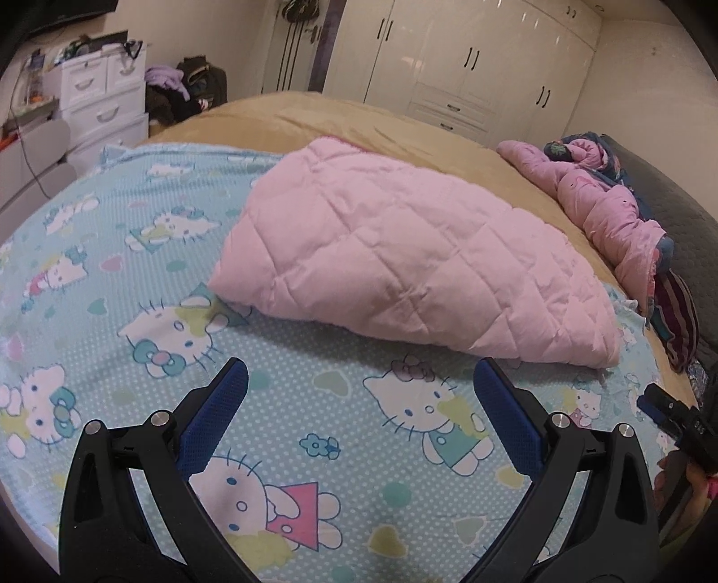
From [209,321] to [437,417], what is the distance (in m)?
0.22

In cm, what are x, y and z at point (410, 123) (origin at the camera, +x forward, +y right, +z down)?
(125.8, 27.3, -85.2)

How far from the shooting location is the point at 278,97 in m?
1.06

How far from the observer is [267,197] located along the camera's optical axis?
24.2 cm

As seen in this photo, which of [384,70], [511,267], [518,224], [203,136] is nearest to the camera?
[511,267]

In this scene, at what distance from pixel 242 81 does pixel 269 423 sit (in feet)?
11.08

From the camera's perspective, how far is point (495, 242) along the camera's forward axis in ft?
0.90

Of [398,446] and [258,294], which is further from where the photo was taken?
[258,294]

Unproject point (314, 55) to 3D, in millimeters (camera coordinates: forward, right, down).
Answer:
(1973, -432, -2235)

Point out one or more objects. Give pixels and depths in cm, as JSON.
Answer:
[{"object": "bed", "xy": [314, 121], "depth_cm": 78.6}, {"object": "cartoon-cat blanket", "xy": [135, 251], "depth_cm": 24.5}]

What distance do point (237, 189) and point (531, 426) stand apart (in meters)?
0.45

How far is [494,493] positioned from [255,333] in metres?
0.26

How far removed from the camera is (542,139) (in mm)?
2073

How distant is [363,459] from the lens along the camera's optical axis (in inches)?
6.90

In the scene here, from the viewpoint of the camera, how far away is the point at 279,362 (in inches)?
8.57

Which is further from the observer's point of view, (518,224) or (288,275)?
(518,224)

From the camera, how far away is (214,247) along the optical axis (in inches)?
11.29

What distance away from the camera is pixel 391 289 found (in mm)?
219
